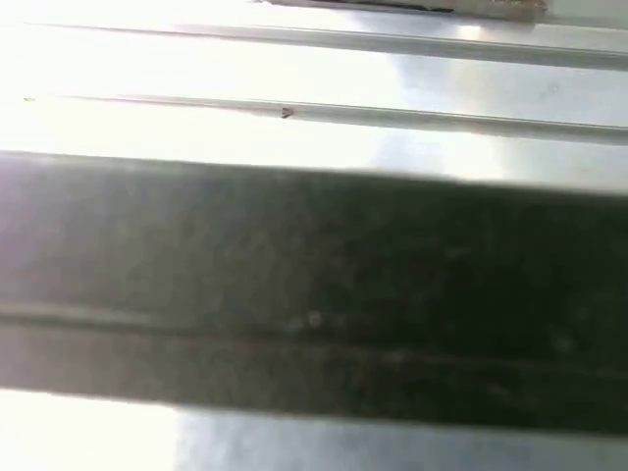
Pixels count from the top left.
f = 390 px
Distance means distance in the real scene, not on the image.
<question>Can you estimate how far the point at (271, 46) is from the point at (33, 48)? No need to be exact. Use a full sentence.</question>
<answer>A string stretched from the point at (33, 48) to the point at (271, 46) would measure 124mm.</answer>
<question>is the point at (435, 59) closer than 400mm to the camera
Write 1 for yes and 0 for no.</question>
<answer>1</answer>
<question>For this image, determine the depth of the point at (30, 58). No need to be exact. Use a full sentence.</question>
<answer>Relative to the camera, the point at (30, 58) sits at a depth of 203mm.</answer>
<question>How far away does the point at (33, 48) sit from the point where this was shot? No need to be exact. Use a full sentence.</question>
<answer>From the lens, the point at (33, 48) is about 201mm away.</answer>
<question>The point at (302, 75) is how far from the camera? No need to be exact. Use a full sentence.</question>
<answer>The range from the camera to the point at (302, 75) is 199mm.</answer>
<question>What's the length of the vector from the point at (435, 59) to the point at (302, 75)? No need to be exact. Use a full sentence.</question>
<answer>The 3D distance between the point at (435, 59) and the point at (302, 75) comes to 68mm.</answer>
<question>distance camera the point at (249, 53)
No need to be exact. Use a full sentence.</question>
<answer>The distance between the lens and the point at (249, 53) is 199mm.</answer>
<question>What's the 3D distance the point at (30, 58) to the point at (477, 82)? No need to be exact. Use a full sentence.</question>
<answer>A string stretched from the point at (30, 58) to the point at (477, 82) would measure 233mm.</answer>
